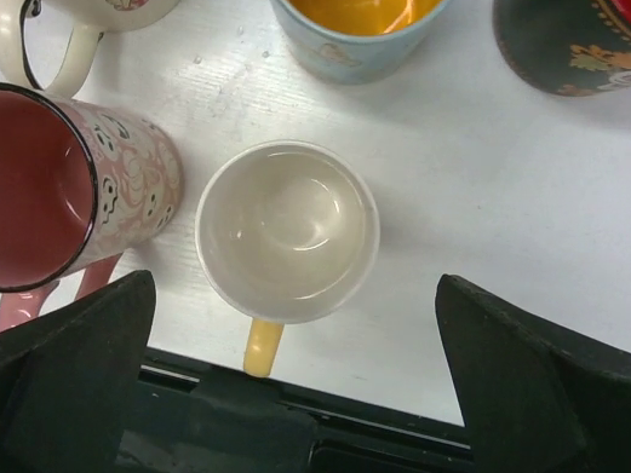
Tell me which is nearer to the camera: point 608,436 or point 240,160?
point 608,436

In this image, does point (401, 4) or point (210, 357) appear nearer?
point (401, 4)

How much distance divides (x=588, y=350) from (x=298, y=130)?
0.236m

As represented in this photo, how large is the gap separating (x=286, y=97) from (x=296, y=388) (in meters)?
0.194

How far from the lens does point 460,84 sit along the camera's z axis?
291mm

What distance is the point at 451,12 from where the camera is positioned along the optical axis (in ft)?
0.933

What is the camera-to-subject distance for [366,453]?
330 mm

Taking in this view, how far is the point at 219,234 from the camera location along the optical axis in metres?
0.226

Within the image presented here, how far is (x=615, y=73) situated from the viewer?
219mm

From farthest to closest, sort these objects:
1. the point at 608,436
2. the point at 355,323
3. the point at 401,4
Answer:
1. the point at 355,323
2. the point at 401,4
3. the point at 608,436

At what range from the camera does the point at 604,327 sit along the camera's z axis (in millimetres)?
311

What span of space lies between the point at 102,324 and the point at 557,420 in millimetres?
94

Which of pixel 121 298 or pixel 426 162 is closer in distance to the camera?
pixel 121 298

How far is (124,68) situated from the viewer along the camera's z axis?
295 millimetres

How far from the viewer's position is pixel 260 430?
331 millimetres

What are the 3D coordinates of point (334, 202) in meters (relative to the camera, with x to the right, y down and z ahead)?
(0.012, -0.022, 0.304)

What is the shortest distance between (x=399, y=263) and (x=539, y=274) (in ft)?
0.294

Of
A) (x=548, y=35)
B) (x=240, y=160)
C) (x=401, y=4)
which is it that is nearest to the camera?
(x=240, y=160)

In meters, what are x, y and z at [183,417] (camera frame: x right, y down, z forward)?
(-0.092, 0.126, 0.331)

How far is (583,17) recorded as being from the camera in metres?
0.199

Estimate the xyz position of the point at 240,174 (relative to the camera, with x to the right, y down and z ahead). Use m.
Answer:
(-0.035, -0.029, 0.222)

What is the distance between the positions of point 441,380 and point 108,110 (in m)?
0.262
